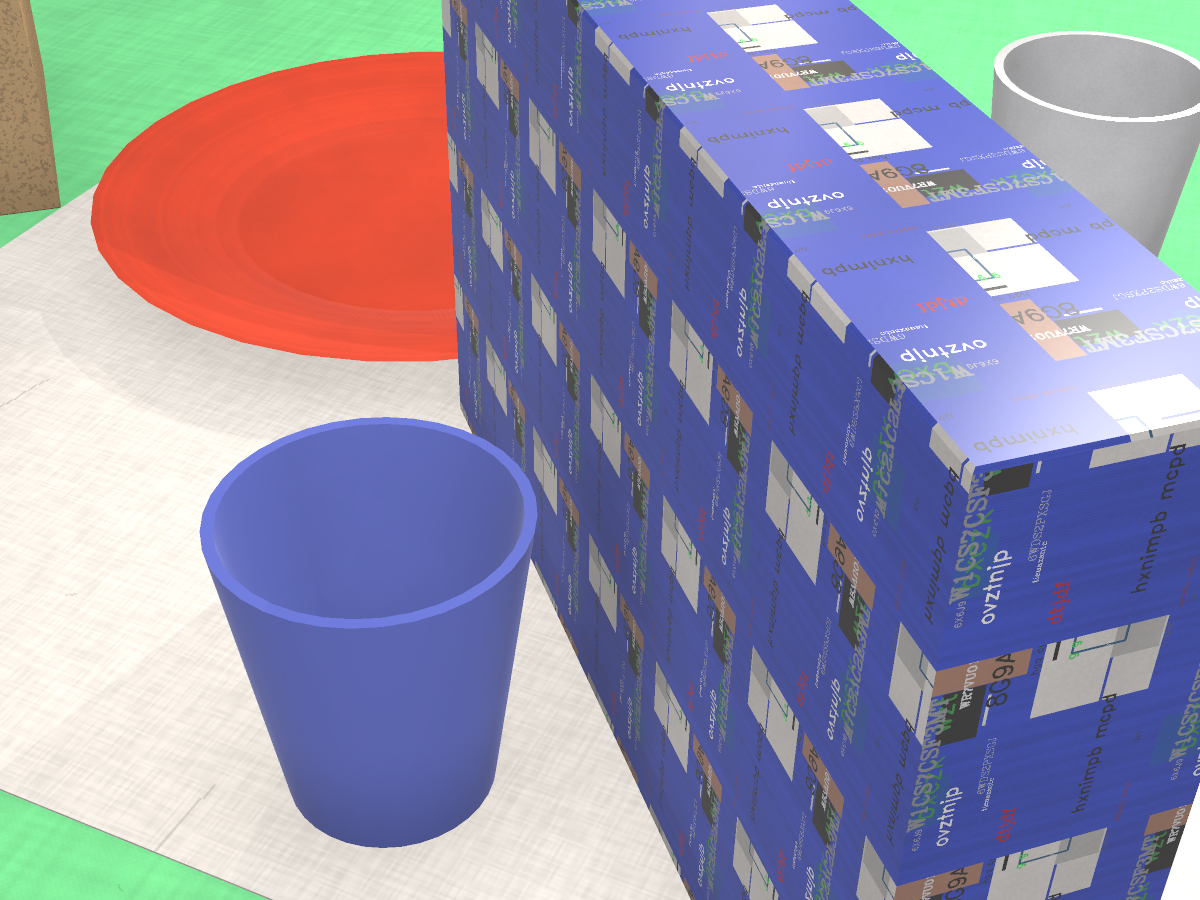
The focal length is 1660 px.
the cup located at (377, 547) depth (from camera):
0.436 metres
the spot at pixel (869, 349) vs the spot at pixel (334, 234) closest:
The spot at pixel (869, 349)
the spot at pixel (985, 66) depth (from camera):
0.813 metres
the spot at pixel (368, 598) depth value:
0.443 metres
the spot at pixel (909, 18) z distance from camera:
0.861 metres
